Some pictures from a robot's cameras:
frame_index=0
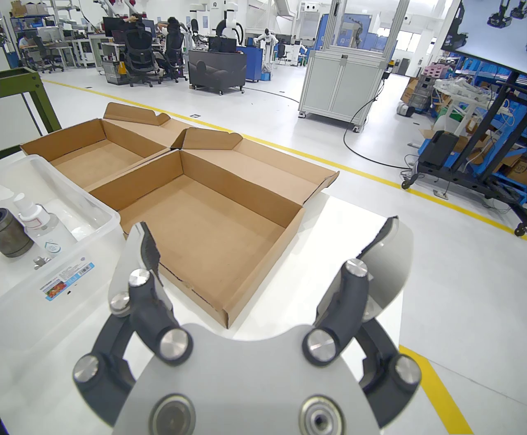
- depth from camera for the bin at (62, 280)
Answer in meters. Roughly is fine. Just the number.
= 0.2
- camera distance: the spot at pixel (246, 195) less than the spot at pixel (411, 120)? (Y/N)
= Y
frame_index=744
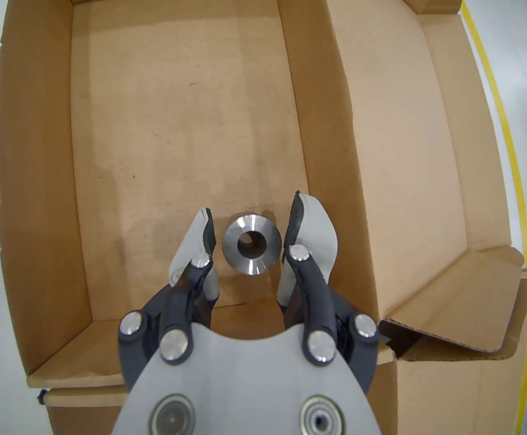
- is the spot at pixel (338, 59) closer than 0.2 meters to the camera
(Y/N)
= Y
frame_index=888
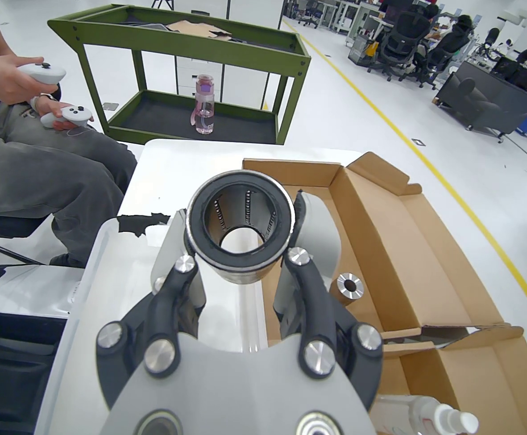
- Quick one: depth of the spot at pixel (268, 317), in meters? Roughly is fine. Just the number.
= 0.3
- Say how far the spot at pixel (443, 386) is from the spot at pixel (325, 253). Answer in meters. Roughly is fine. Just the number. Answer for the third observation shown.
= 0.3
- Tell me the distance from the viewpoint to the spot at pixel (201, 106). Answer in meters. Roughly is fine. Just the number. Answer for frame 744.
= 0.2
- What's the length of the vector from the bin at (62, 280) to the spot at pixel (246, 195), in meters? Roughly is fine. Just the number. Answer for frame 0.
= 0.3
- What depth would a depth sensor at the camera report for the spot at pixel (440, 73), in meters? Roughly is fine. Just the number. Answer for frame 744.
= 0.2
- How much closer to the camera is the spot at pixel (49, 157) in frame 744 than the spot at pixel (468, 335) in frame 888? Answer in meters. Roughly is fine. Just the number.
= 0.1
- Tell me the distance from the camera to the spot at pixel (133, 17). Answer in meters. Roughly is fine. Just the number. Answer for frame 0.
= 3.1
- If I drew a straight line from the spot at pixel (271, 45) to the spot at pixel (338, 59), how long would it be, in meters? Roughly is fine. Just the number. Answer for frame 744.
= 0.1
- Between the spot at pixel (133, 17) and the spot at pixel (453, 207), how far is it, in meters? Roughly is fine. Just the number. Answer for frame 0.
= 5.2
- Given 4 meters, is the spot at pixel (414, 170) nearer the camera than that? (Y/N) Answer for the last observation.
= Y
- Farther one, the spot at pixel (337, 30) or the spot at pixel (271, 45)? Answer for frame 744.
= spot at pixel (271, 45)
